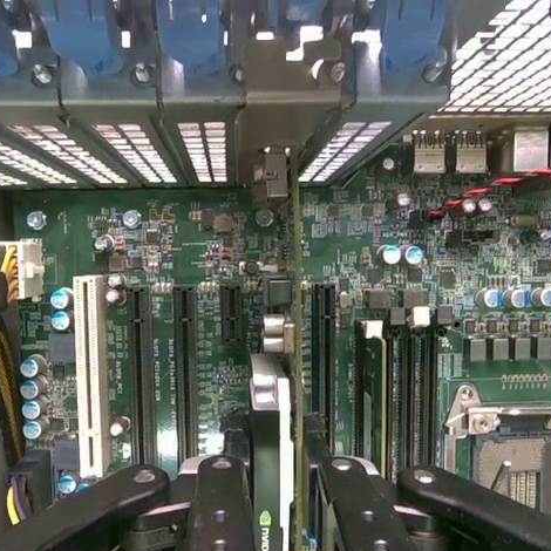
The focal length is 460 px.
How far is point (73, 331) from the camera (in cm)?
20.1
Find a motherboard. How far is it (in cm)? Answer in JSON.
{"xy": [191, 240], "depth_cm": 20.5}
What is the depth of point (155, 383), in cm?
20.7
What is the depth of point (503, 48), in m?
0.12
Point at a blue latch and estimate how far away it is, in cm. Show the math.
Position in the image: (191, 28)
Edges: (160, 37), (223, 37)
Span in the image = 223 - 160 = 63 px
Real span ≈ 1.2 cm
Distance = focal length · real span / span in the image = 460 · 1.2 / 63 = 8.8 cm
